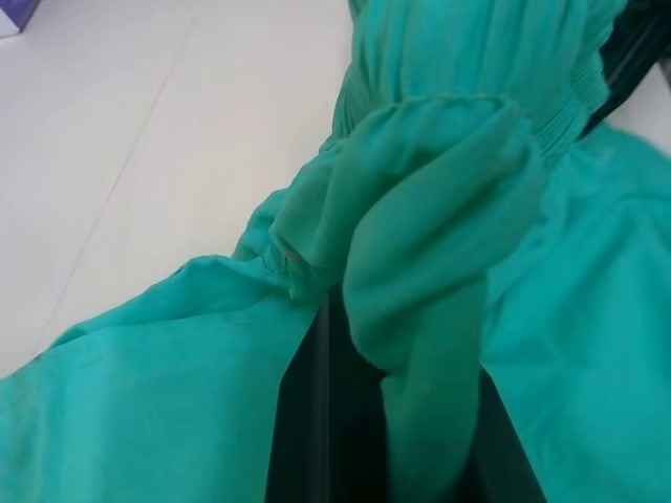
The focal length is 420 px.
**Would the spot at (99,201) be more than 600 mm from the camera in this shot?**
Nope.

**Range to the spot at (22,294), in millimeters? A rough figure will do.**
I'd estimate 243 mm.

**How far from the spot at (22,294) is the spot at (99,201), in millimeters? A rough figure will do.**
They're about 73 mm apart.

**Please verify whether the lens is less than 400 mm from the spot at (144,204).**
Yep.

